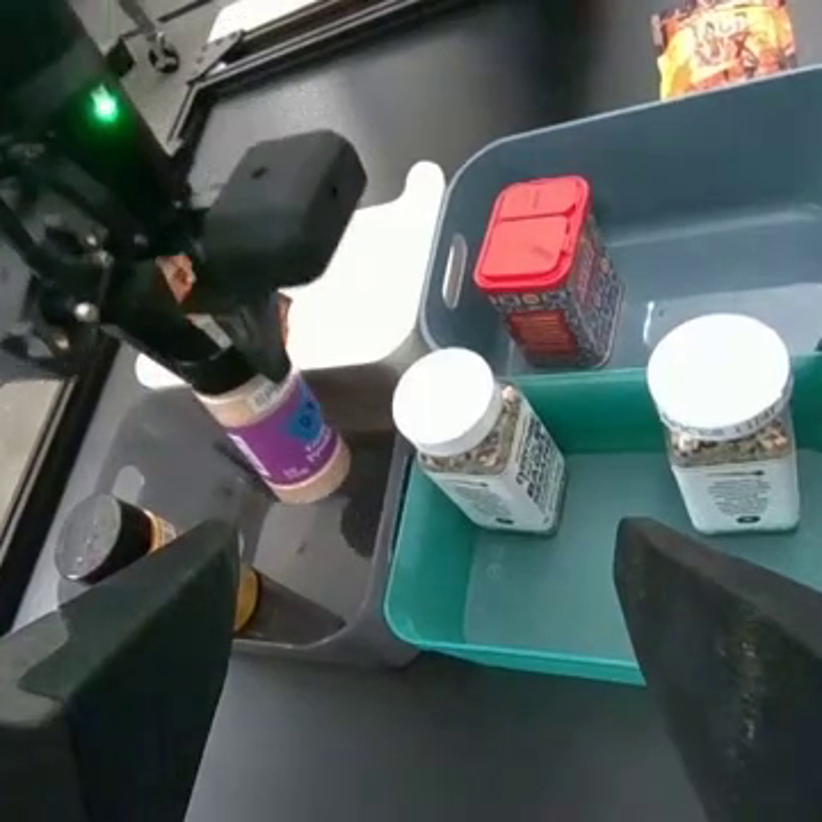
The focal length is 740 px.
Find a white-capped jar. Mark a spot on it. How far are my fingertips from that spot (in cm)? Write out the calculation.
Where the fingertips would meet: at (431, 546), depth ≈ 11.0 cm
White-capped jar: at (718, 373), depth ≈ 25.3 cm
Ahead = object depth − fingertip depth = 25.3 − 11.0 = 14.3 cm
Right of the fingertips ≈ 11.2 cm
Down from the fingertips ≈ -3.4 cm
Distance = √(ahead² + right² + down²) = √(14.3² + 11.2² + (-3.4)²) = 18.5 cm
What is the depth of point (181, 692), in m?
0.082
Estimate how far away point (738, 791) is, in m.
0.077
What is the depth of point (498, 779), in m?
0.327
